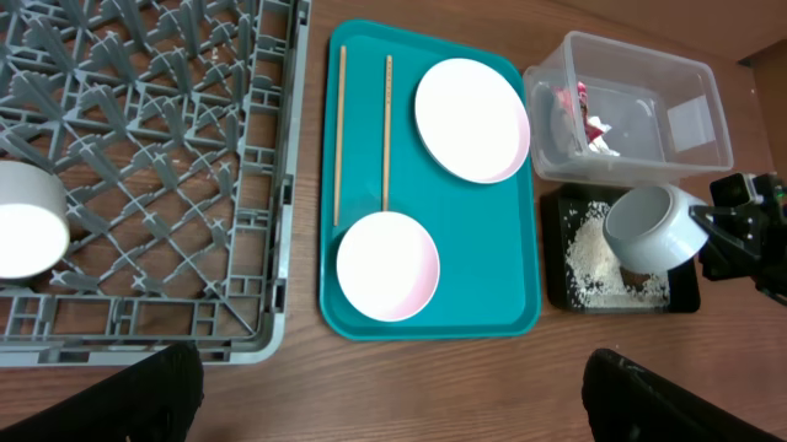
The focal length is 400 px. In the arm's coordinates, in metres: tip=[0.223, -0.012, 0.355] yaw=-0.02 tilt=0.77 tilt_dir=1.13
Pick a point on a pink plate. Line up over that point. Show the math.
Pink plate: pixel (389, 258)
Where the gripper would land: (274, 330)
Gap right in the picture ≈ 0.130 m
Gap up in the picture ≈ 0.080 m
Picture right, in the arm's axes = (cos(yaw), sin(yaw)) = (cos(-0.02), sin(-0.02)) = (1.000, -0.020)
Picture up, in the arm's axes = (-sin(yaw), cos(yaw)) = (0.020, 1.000)
Move = gap right × picture right + gap up × picture up = 0.130 × (1.000, -0.020) + 0.080 × (0.020, 1.000) = (0.132, 0.077) m
New position = tip + move = (0.223, -0.012) + (0.132, 0.077) = (0.355, 0.065) m
Distance to move = √(0.132² + 0.077²) = 0.153 m
Lined up already (within 0.02 m)? 0.153 ≥ 0.02, so no
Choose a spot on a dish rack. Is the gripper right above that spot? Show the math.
Dish rack: pixel (151, 86)
Where the gripper would land: (274, 330)
Gap right in the picture ≈ -0.136 m
Gap up in the picture ≈ 0.242 m
Picture right, in the arm's axes = (cos(yaw), sin(yaw)) = (cos(-0.02), sin(-0.02)) = (1.000, -0.020)
Picture up, in the arm's axes = (-sin(yaw), cos(yaw)) = (0.020, 1.000)
Move = gap right × picture right + gap up × picture up = -0.136 × (1.000, -0.020) + 0.242 × (0.020, 1.000) = (-0.131, 0.245) m
New position = tip + move = (0.223, -0.012) + (-0.131, 0.245) = (0.092, 0.233) m
Distance to move = √((-0.131)² + 0.245²) = 0.278 m
Lined up (within 0.02 m)? 0.278 ≥ 0.02, so no
